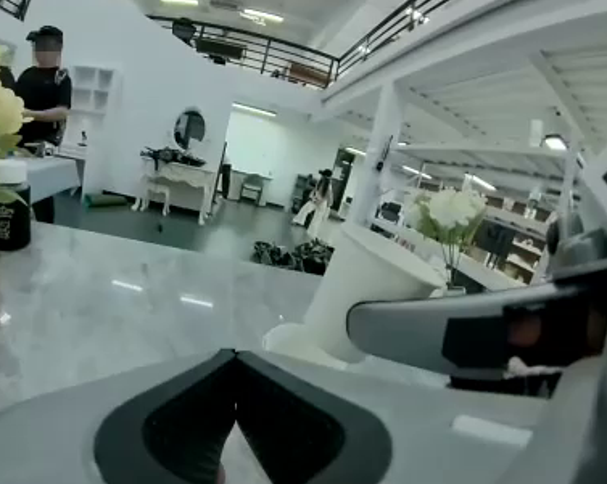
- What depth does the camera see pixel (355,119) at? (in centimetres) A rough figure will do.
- 467 centimetres
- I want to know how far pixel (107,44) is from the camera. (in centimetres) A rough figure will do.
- 200 centimetres
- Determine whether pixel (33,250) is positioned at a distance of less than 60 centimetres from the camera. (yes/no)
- yes
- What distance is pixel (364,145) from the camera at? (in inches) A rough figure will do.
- 214 inches
